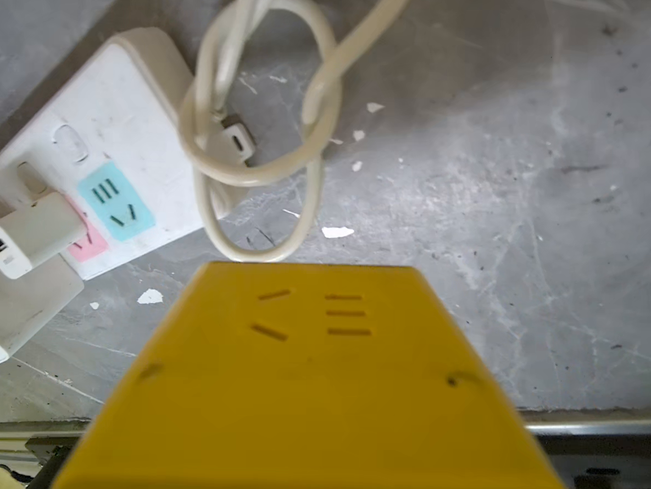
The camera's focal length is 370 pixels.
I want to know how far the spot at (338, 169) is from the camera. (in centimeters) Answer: 17.6
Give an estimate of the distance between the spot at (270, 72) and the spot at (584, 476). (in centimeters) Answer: 26.4
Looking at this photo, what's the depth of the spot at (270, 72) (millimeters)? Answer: 160
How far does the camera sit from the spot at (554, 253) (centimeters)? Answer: 17.2
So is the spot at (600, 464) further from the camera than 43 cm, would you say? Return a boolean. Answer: False
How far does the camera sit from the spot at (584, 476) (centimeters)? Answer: 22.0
